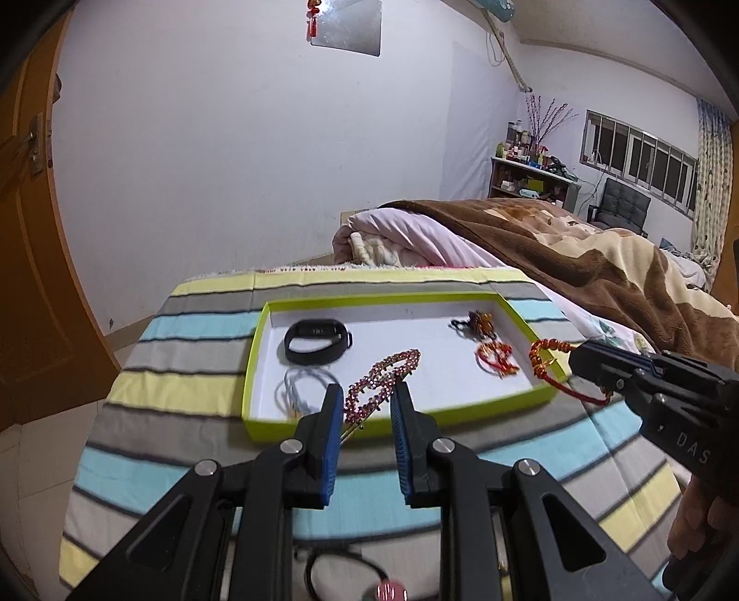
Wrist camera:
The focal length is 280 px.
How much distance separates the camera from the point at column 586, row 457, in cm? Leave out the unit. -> 17.4
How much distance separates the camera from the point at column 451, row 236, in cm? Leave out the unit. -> 58.6
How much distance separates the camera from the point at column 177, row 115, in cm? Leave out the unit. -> 68.4
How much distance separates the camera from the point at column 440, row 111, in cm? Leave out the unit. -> 140.1
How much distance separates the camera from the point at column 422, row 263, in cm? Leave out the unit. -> 61.6
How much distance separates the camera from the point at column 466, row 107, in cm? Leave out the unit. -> 150.0
